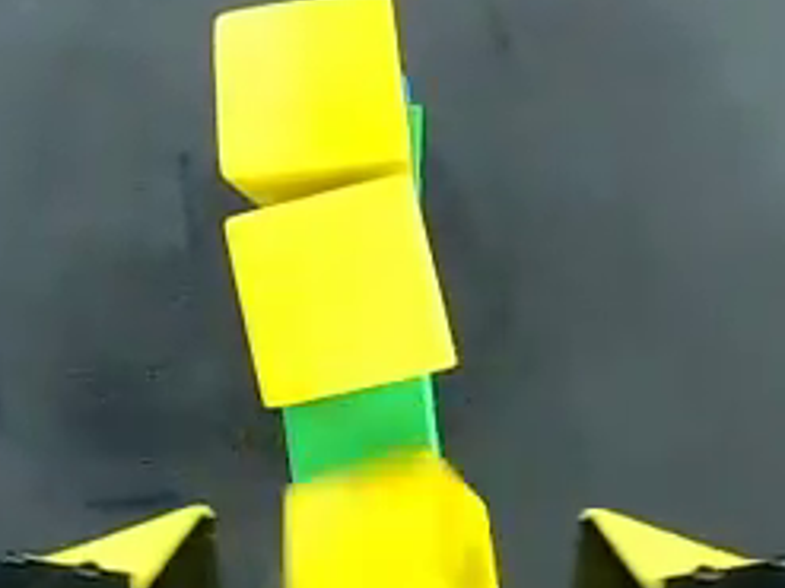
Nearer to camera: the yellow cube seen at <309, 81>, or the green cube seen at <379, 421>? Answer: The yellow cube
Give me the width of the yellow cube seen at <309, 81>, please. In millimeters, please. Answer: 30 millimeters
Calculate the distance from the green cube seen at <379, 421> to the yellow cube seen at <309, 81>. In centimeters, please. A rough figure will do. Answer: 6 centimeters
